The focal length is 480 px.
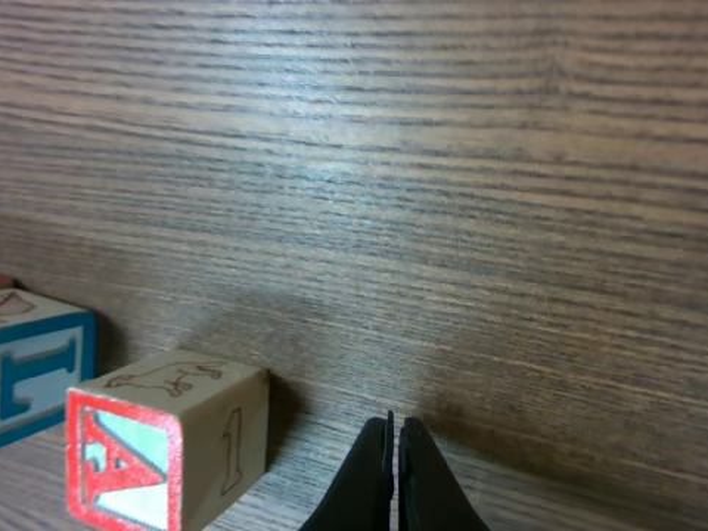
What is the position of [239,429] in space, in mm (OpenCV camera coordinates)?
(-26, 37, 111)

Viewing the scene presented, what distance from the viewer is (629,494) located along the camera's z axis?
0.296 ft

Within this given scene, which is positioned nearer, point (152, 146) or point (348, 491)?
point (348, 491)

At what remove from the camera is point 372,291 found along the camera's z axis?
10.7 cm

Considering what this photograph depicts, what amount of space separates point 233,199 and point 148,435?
2.16 inches

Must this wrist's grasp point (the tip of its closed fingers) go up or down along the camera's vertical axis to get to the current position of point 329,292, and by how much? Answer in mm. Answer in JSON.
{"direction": "up", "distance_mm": 28}

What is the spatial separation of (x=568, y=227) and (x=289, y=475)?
0.089m

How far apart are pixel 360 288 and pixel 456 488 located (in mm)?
52

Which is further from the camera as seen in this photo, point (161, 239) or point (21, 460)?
point (21, 460)

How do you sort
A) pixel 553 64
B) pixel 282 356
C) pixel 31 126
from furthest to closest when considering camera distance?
pixel 31 126
pixel 282 356
pixel 553 64

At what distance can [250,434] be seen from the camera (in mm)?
115

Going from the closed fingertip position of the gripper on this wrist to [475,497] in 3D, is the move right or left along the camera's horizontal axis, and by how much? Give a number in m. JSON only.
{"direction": "right", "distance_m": 0.019}

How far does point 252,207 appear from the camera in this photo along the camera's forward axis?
0.382ft

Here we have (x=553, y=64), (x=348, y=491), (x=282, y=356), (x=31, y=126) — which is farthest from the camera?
(x=31, y=126)

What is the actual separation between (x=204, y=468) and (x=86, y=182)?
0.278ft

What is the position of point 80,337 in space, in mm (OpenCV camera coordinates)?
(-74, 19, 136)

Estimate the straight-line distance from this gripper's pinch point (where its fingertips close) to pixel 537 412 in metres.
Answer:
0.030

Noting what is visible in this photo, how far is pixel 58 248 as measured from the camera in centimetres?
14.3

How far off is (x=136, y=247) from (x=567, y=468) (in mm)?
117

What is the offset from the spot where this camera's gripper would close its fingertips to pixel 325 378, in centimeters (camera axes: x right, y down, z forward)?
(-1.5, -0.8, 1.9)

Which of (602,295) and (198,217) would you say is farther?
(198,217)

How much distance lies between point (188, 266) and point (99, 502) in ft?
0.180

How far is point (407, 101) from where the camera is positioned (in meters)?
0.099

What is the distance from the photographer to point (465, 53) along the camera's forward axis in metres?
0.093

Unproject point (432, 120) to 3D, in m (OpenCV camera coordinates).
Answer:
(0.016, -0.030, 0.097)

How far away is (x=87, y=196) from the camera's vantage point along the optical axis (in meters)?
0.136

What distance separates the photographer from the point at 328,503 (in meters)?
0.062
